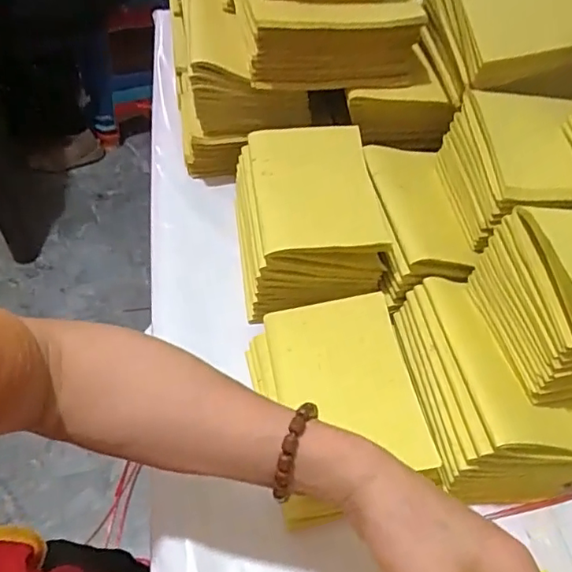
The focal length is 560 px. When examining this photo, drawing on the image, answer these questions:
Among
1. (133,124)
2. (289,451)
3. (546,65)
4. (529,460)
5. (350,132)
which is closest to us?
(289,451)

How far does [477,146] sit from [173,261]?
0.349 metres

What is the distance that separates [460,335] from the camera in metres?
0.472

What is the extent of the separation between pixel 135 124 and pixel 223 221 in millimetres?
1596

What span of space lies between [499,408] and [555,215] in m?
0.161

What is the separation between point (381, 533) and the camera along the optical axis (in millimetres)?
264

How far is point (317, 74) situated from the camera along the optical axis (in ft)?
1.803

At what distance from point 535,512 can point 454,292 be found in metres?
0.194

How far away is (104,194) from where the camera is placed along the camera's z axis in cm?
201.4

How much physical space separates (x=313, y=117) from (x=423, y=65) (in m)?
0.121

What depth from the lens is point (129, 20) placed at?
5.593ft

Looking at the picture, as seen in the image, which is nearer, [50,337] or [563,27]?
[50,337]

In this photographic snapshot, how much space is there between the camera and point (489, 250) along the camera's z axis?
462mm

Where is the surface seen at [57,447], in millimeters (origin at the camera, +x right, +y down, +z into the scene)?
(-550, 388, 1346)

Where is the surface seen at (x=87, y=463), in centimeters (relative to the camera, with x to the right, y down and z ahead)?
(-47.8, 42.7, 134.1)

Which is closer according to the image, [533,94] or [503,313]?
[503,313]

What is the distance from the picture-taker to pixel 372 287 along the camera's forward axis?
526 millimetres

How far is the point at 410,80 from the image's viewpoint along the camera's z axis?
0.575m

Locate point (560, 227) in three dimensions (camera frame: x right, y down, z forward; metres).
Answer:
(0.221, -0.047, 0.449)

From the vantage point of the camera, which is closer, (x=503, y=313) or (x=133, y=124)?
(x=503, y=313)

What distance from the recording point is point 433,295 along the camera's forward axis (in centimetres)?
49.9

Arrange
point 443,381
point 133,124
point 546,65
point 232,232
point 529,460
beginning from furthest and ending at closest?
1. point 133,124
2. point 232,232
3. point 546,65
4. point 443,381
5. point 529,460

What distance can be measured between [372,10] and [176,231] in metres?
0.314
